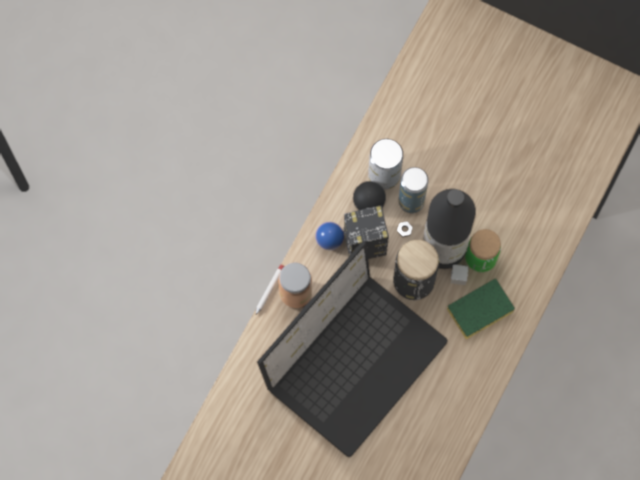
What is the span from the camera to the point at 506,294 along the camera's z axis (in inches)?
126.37

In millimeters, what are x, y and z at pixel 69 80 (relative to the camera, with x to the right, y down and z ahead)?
(-659, -419, 4311)

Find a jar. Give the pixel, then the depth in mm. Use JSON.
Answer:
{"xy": [483, 250], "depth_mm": 3162}

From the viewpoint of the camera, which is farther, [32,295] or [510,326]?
[32,295]

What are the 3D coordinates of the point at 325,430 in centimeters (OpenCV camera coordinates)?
(1.1, 36.5, 314.2)

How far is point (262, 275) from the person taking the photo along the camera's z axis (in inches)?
163.33

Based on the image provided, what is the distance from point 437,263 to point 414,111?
0.399 m

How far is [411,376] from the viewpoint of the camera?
10.411 ft

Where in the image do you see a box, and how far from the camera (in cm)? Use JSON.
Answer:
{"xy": [366, 231], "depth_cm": 314.4}

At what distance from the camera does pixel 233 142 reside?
167.62 inches

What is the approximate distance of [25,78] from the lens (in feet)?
14.150

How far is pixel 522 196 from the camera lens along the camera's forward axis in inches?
129.81

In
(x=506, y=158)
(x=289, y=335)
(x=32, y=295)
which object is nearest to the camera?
(x=289, y=335)

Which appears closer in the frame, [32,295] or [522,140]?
[522,140]

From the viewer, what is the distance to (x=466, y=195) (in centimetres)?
303.5

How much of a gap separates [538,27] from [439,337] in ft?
2.299

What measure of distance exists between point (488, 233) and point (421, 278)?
17.8 cm

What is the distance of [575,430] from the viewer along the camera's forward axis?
402.7cm

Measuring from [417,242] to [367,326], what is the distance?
0.688ft
